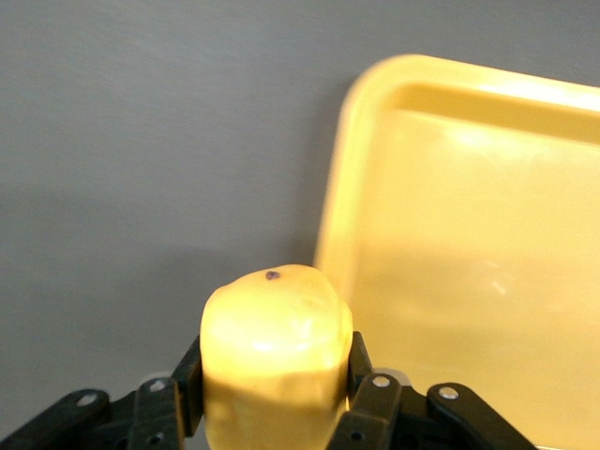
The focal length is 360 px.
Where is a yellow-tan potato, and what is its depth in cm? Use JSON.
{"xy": [271, 342], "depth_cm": 11.8}
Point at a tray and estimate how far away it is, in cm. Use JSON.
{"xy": [469, 235], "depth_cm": 23.4}
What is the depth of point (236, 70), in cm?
21.6
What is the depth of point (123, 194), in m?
0.230
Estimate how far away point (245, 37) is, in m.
0.212
